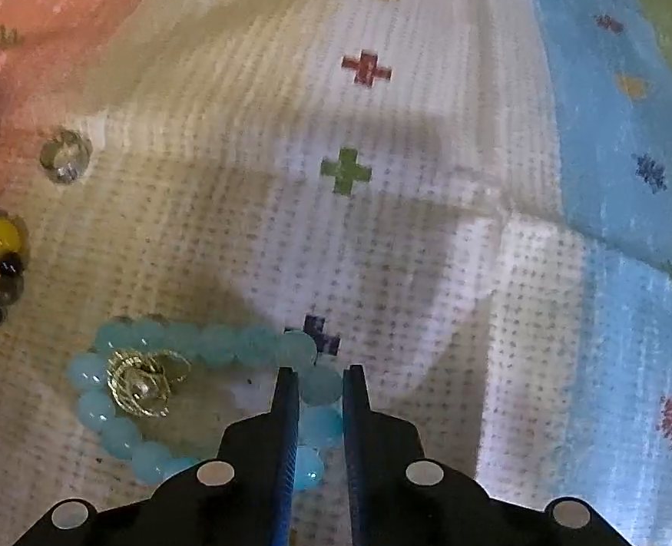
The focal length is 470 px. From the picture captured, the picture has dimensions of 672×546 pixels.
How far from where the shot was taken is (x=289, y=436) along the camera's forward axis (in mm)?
90

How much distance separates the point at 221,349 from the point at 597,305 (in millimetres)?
119

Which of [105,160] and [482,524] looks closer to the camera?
[482,524]

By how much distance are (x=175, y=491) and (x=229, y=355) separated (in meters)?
0.055

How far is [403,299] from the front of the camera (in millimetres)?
136

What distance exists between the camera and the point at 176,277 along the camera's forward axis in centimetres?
13.4

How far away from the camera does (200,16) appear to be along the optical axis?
0.590 feet

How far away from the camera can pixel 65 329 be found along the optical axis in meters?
0.124

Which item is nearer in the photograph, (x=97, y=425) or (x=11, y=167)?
(x=97, y=425)

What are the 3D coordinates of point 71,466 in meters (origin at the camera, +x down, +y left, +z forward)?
(0.054, 0.074, 0.109)

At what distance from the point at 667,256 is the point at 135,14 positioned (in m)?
0.255

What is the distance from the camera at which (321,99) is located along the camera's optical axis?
16.3cm

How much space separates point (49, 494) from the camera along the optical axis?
0.105m

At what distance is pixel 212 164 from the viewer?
14.8 centimetres

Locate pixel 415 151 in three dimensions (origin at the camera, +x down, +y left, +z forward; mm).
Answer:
(-41, -27, 156)

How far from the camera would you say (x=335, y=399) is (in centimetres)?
12.0

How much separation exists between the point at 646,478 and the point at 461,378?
7.9 centimetres

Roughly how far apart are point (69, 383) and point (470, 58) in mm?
195

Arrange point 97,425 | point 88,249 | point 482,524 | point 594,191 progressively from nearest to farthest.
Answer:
point 482,524
point 97,425
point 88,249
point 594,191

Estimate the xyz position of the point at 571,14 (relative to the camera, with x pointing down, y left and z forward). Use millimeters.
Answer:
(-151, -139, 222)

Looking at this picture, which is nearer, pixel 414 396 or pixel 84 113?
pixel 414 396

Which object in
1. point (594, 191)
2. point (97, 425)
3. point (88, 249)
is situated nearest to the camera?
point (97, 425)

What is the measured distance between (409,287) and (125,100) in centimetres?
12.3
